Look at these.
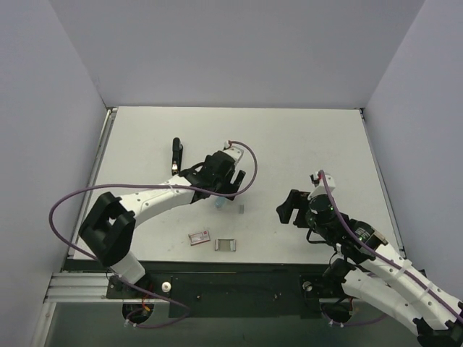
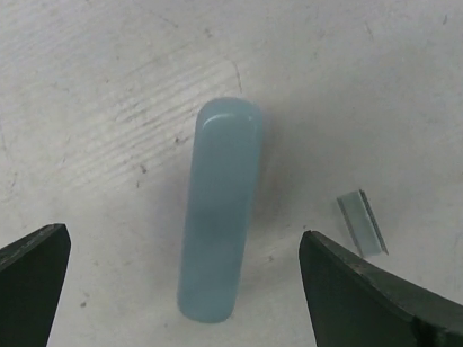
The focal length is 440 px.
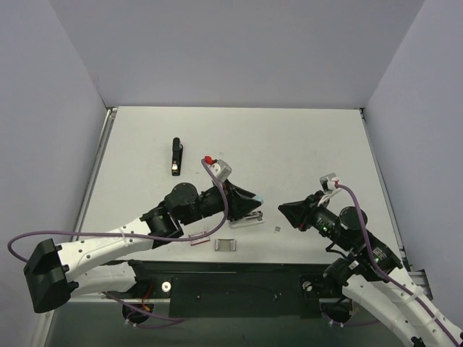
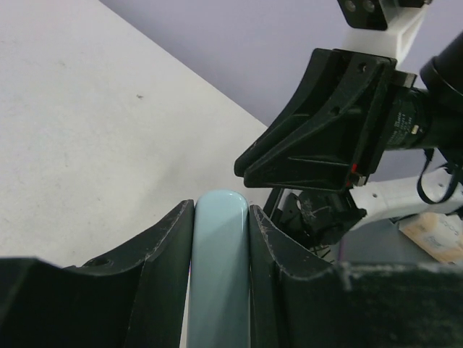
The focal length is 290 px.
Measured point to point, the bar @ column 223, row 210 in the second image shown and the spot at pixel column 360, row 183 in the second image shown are 3 inches apart.
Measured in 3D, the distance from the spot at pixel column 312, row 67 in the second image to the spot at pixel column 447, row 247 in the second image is 5 inches.
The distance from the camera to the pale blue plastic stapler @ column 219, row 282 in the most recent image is 5 inches.
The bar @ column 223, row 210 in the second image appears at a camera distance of 7 inches.
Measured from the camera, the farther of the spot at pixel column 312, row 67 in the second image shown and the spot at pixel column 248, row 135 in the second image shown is the spot at pixel column 312, row 67 in the second image shown.
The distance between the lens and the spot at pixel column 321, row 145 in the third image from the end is 9 inches.
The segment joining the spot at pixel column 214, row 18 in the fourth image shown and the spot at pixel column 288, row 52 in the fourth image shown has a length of 7 inches.
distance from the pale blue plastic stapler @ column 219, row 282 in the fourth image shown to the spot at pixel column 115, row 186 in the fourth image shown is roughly 13 inches
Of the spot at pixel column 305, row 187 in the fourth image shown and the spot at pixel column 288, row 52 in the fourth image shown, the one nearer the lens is the spot at pixel column 305, row 187 in the fourth image shown.
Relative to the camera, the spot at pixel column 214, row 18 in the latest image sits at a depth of 25 inches.
